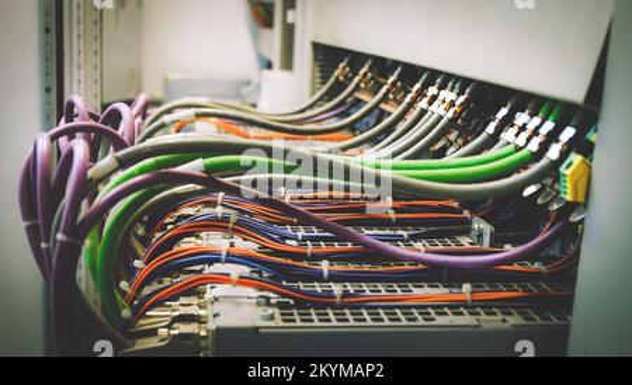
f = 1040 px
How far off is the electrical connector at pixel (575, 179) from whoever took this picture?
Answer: 101.9 centimeters
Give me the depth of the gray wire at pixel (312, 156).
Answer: 101.7 centimeters
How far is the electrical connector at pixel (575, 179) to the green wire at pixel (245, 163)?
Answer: 32.6 centimeters
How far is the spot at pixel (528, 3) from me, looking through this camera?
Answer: 113.4 centimeters
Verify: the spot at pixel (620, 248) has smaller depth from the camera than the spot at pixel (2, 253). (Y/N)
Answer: Y
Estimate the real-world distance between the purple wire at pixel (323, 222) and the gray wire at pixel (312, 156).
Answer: 7.7 centimeters
